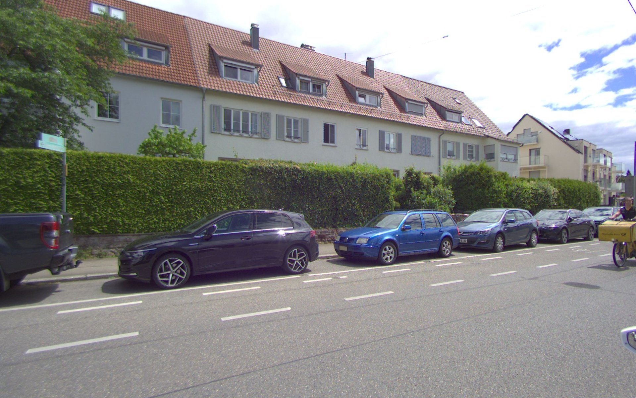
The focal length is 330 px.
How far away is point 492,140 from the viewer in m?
30.7

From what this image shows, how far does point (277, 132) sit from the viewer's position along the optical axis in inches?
814

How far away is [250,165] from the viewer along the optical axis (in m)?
11.1

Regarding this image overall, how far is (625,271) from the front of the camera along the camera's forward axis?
24.5 ft

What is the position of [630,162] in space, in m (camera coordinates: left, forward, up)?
(-33.37, 35.07, 4.07)

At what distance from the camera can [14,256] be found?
4954 millimetres

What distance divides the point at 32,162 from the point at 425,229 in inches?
420

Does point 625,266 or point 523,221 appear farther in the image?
point 523,221

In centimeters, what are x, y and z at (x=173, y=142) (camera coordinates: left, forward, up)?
(600, 1330, 232)

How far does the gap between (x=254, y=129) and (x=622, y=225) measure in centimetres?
1738

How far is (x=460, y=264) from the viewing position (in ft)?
27.6

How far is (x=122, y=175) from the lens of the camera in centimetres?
913

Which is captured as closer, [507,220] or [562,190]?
[507,220]

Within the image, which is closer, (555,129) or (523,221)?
(523,221)

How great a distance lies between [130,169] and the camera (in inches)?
365

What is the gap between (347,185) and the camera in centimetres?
1308

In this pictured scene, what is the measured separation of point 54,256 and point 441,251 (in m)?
9.46

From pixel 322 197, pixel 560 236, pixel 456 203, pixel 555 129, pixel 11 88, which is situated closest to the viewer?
pixel 11 88

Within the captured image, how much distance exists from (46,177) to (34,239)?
4.08 meters

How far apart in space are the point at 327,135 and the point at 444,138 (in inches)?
480

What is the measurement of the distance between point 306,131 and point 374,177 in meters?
9.13

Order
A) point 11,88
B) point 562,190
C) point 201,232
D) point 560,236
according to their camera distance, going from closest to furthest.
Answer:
point 201,232 < point 11,88 < point 560,236 < point 562,190

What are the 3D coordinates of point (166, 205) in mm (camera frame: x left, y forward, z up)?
(4561, 9655, -123)
